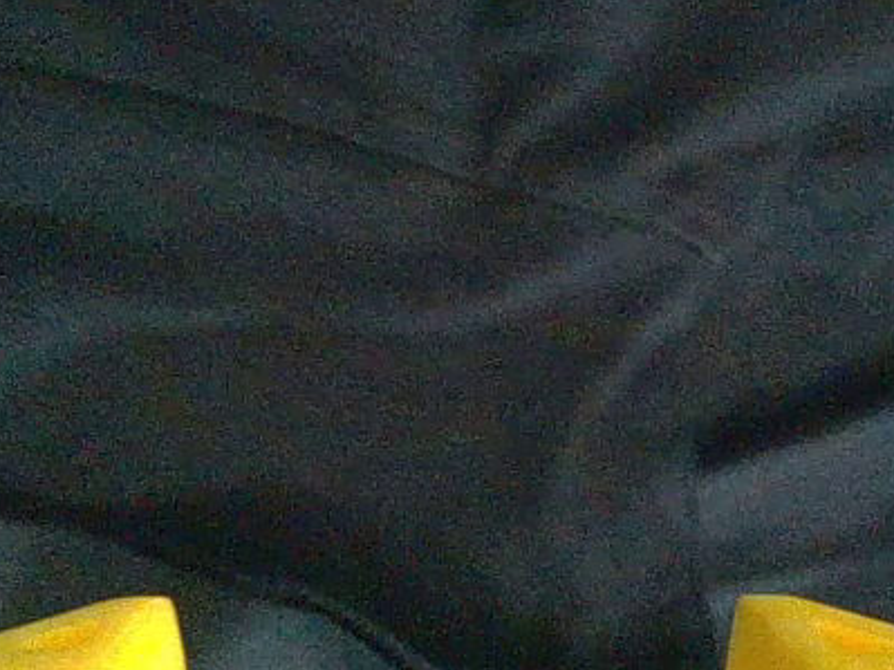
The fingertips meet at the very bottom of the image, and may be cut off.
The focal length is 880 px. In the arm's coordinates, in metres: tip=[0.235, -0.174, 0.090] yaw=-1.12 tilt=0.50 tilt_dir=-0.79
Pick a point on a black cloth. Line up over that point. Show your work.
Black cloth: pixel (503, 225)
Spot straight below the gripper: (268, 418)
Error right in the picture ≈ 0.045 m
Error up in the picture ≈ 0.031 m
Picture right, in the arm's axes = (cos(yaw), sin(yaw)) = (cos(-1.12), sin(-1.12)) = (0.436, -0.900)
Picture up, in the arm's axes = (-sin(yaw), cos(yaw)) = (0.900, 0.436)
Move = error right × picture right + error up × picture up = 0.045 × (0.436, -0.900) + 0.031 × (0.900, 0.436) = (0.048, -0.027) m
Goal = tip + move = (0.235, -0.174) + (0.048, -0.027) = (0.283, -0.201) m
Distance to move = √(0.048² + (-0.027)²) = 0.055 m
Lined up before the move (within 0.02 m)? 0.055 ≥ 0.02, so no
